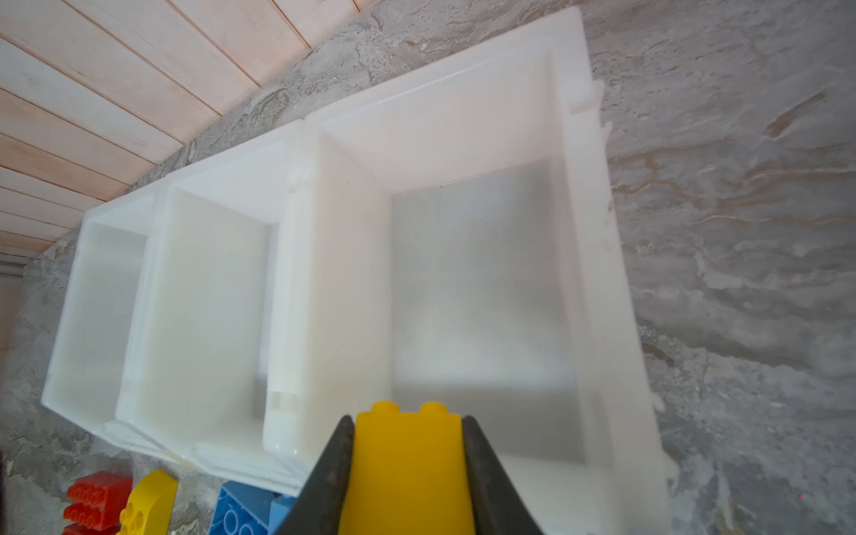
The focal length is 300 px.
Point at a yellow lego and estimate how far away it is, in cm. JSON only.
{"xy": [144, 508], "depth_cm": 23.9}
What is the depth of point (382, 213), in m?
0.19
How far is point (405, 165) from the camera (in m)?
0.17
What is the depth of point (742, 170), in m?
0.13
